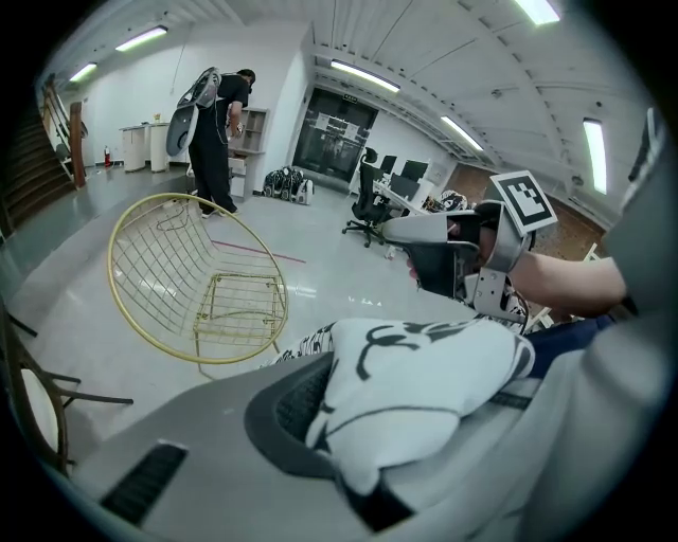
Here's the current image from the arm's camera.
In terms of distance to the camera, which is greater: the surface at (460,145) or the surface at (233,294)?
surface at (460,145)

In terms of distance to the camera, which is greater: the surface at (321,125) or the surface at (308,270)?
surface at (321,125)

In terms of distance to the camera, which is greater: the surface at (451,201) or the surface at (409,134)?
surface at (409,134)

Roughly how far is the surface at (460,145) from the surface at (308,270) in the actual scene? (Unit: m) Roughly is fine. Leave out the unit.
5.0

